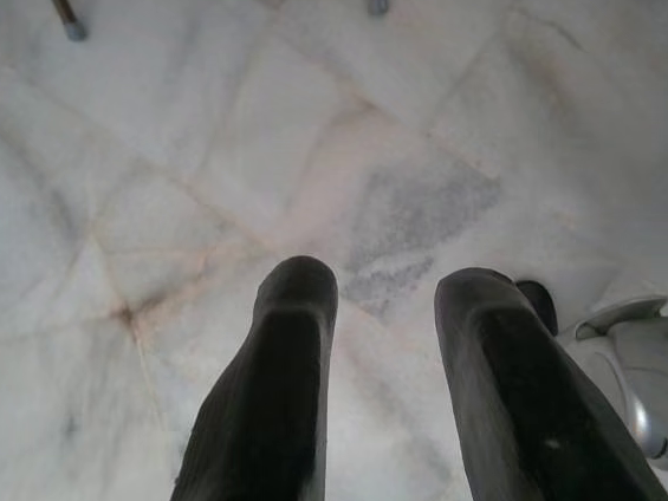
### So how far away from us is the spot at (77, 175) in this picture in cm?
Around 74.3 centimeters

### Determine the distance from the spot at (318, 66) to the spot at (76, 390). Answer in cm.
Around 61.4 centimeters

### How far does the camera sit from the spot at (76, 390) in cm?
Around 74.7 centimeters

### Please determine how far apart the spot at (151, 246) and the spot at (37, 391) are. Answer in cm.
Around 31.1 centimeters

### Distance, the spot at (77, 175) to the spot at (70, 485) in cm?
Around 48.7 centimeters

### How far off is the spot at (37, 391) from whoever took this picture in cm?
Around 76.4 centimeters

